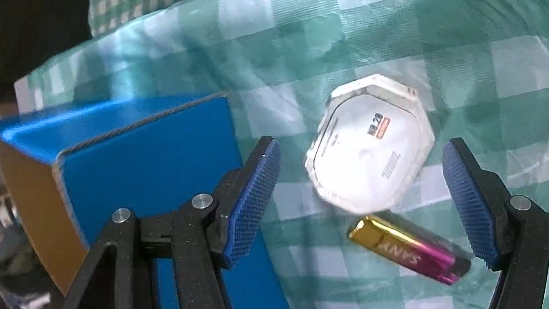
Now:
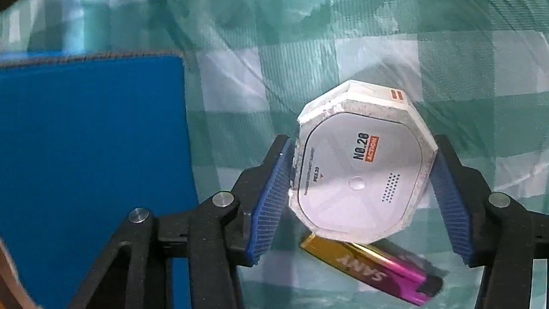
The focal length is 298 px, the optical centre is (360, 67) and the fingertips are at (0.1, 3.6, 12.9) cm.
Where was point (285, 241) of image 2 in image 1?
[331, 234]
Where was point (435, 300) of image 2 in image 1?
[467, 279]
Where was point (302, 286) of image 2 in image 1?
[351, 275]
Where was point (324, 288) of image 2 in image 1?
[369, 275]
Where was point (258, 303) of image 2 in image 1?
[313, 294]
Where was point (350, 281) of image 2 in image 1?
[392, 266]
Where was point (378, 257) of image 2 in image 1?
[411, 241]
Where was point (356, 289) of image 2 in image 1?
[397, 274]
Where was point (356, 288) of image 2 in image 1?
[397, 273]
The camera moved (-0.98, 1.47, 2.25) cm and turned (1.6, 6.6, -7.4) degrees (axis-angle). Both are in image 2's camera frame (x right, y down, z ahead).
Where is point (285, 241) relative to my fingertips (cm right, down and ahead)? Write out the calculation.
Match in image 1: (331, 234)
Lens distortion: too large to triangulate
Depth ≈ 13.5 cm
Right of the camera ≈ -4.0 cm
Down from the camera ≈ 9.2 cm
From the fingertips = (right, down, depth) − fingertips = (-4.0, 9.2, 13.5) − (0.1, 3.6, 12.9) = (-4.1, 5.6, 0.6) cm
Would the fingertips close on that exact spot? no
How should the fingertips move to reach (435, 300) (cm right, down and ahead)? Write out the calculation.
Match in image 1: (467, 279)
Lens distortion: too large to triangulate
Depth ≈ 13.5 cm
Right of the camera ≈ 4.5 cm
Down from the camera ≈ 14.1 cm
From the fingertips = (right, down, depth) − fingertips = (4.5, 14.1, 13.5) − (0.1, 3.6, 12.9) = (4.4, 10.5, 0.6) cm
Would the fingertips close on that exact spot? no
